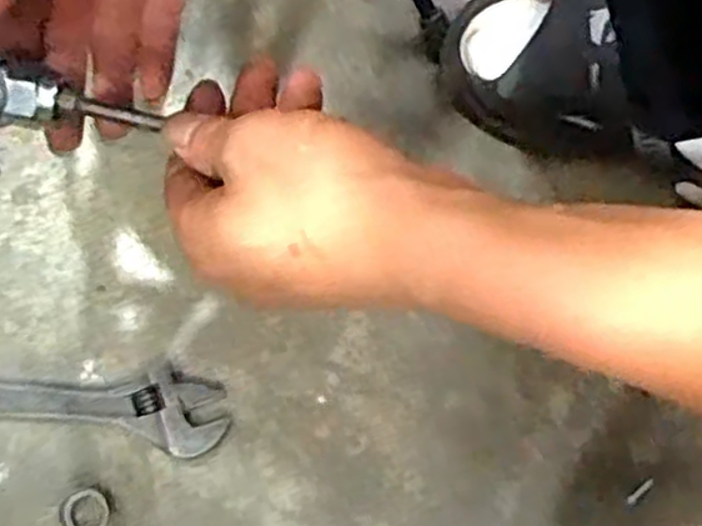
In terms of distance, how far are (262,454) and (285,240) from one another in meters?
0.324

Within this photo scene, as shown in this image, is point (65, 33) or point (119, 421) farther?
point (119, 421)

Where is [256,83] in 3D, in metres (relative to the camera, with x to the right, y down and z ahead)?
(-0.039, -0.073, 0.351)

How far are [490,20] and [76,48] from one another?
1.089 feet

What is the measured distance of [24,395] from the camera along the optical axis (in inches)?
22.27

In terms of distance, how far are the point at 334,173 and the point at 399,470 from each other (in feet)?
1.137

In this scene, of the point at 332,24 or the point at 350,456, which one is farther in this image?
the point at 332,24

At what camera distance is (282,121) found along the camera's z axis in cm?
28.5

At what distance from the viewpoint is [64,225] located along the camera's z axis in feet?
1.973

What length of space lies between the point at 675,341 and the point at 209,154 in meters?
0.174

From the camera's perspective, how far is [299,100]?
34.0cm

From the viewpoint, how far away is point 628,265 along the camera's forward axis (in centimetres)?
24.8

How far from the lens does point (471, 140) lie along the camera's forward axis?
617 millimetres

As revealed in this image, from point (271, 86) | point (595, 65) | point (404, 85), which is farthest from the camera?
point (404, 85)

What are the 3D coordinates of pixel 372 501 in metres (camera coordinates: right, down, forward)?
(0.015, 0.159, 0.567)

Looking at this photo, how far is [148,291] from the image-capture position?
592 millimetres

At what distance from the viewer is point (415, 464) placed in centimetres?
57.3

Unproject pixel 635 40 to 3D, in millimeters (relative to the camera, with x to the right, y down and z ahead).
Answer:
(156, -122, 486)

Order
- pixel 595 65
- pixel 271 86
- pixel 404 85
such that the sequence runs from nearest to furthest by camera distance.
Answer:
1. pixel 271 86
2. pixel 595 65
3. pixel 404 85

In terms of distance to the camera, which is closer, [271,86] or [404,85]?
[271,86]

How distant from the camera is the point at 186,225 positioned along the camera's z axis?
0.308 meters

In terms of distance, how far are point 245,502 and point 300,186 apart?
34.7 cm

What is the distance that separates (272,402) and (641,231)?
0.366 meters
